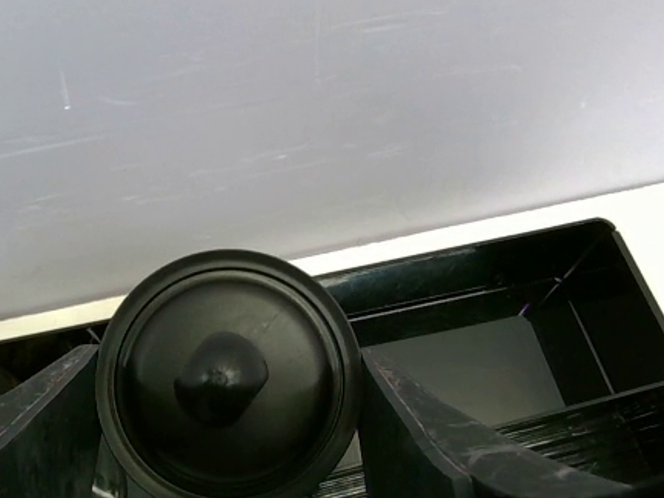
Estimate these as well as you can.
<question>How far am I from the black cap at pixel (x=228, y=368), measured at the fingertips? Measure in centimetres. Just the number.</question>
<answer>2.6</answer>
